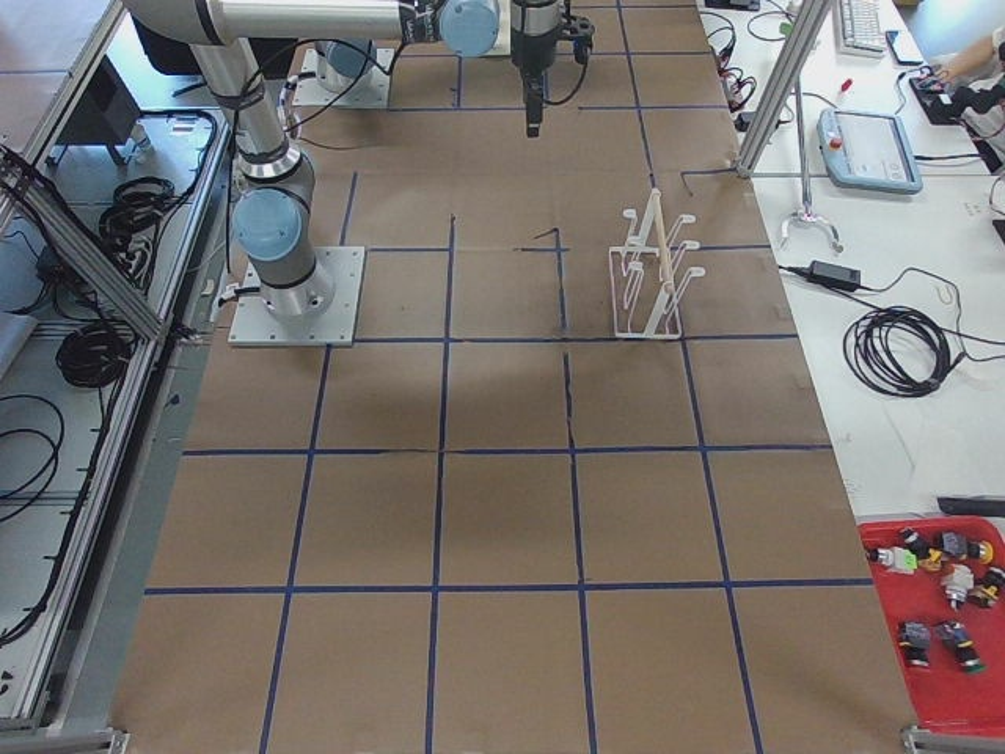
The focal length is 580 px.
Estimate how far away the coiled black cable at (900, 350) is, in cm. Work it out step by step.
Real span: about 20.2 cm
Opposite edges: (864, 314), (935, 385)
Span in pixels = sqrt((935 - 864)^2 + (385 - 314)^2) = 100 px
Distance = focal length * real span / span in pixels = 580 * 20.2 / 100 = 117.2 cm
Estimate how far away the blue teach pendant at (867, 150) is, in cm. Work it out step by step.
Real span: about 22.9 cm
Opposite edges: (823, 150), (911, 150)
Span in pixels = 911 - 823 = 88 px
Distance = focal length * real span / span in pixels = 580 * 22.9 / 88 = 150.9 cm
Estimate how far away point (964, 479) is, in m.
1.095
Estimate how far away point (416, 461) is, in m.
1.054
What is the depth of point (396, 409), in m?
1.107
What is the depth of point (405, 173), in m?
1.416
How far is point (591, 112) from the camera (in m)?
1.524
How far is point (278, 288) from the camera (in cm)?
114.0
